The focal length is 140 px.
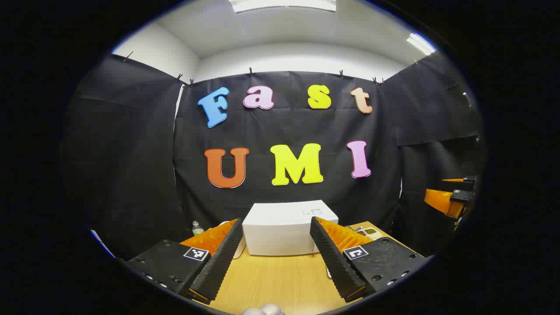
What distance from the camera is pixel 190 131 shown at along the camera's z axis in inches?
32.11

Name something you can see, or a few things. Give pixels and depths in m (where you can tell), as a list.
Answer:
- wooden table [280,280]
- closed microwave oven [287,227]: 0.475 m

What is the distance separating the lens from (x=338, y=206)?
2.777 feet

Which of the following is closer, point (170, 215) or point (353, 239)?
point (353, 239)

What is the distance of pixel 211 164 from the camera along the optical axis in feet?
2.719

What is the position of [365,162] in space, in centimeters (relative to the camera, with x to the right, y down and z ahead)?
(61.1, 2.0, 85.5)

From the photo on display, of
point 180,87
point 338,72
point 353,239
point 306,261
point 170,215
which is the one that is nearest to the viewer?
point 353,239

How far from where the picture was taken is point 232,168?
84.5 centimetres

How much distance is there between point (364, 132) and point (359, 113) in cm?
17.2

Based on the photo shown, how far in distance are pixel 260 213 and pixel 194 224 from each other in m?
0.322

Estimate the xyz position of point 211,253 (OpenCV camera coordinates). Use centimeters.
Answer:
(-4.8, 7.6, 6.9)

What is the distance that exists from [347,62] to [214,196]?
1.732m

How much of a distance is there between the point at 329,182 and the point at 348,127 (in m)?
0.452

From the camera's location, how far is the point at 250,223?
479 mm

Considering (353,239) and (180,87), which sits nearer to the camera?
(353,239)

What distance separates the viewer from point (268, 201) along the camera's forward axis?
85.0 cm

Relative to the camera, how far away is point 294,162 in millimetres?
875

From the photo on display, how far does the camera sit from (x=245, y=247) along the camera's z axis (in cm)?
57.0
